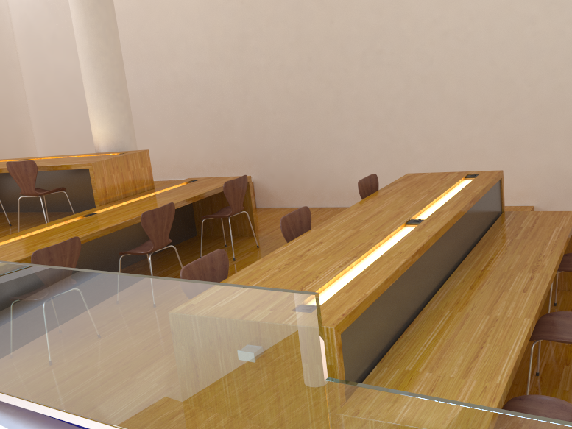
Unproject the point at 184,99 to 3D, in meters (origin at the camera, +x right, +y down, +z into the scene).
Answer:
(-1.26, -1.42, 8.05)

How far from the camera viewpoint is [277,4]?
7.17 m

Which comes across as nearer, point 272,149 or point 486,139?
point 486,139

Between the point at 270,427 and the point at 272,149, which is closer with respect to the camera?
the point at 270,427

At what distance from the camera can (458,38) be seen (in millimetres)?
6369

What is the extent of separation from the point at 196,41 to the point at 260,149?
4.92 feet

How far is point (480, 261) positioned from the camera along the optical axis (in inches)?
155

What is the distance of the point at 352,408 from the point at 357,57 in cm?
519

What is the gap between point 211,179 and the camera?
21.2ft

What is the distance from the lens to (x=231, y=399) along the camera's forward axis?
258cm

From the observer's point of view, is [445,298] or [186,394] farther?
[445,298]

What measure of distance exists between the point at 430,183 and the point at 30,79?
6639mm

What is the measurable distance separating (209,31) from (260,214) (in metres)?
2.24

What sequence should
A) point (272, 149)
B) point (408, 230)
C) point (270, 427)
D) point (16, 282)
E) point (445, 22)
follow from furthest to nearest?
point (272, 149)
point (445, 22)
point (408, 230)
point (16, 282)
point (270, 427)

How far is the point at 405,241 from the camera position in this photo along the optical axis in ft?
11.1

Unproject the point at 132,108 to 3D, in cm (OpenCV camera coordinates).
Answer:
(-201, -138, 848)

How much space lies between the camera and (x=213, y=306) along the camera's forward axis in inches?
98.8

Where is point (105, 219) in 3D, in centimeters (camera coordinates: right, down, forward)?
(-139, 4, 497)

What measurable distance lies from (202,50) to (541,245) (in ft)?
16.2

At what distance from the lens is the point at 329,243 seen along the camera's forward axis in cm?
352

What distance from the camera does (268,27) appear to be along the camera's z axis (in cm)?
729

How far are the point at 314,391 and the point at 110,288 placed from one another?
1.04 m

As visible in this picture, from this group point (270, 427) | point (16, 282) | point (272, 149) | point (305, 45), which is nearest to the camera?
point (270, 427)
